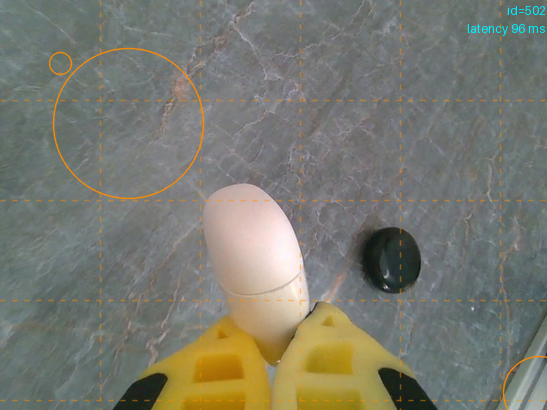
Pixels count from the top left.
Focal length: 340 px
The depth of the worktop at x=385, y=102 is 28.8 cm.
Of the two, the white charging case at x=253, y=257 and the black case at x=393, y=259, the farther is the black case.
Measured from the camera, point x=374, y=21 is 29.4 cm away.
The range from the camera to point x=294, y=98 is 24.5 cm.
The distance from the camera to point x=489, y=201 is 33.8 cm.
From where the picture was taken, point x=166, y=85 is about 20.3 cm away.
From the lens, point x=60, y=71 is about 17.8 cm away.
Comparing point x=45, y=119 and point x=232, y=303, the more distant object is point x=45, y=119.
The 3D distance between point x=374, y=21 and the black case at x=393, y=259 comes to 20.6 cm.
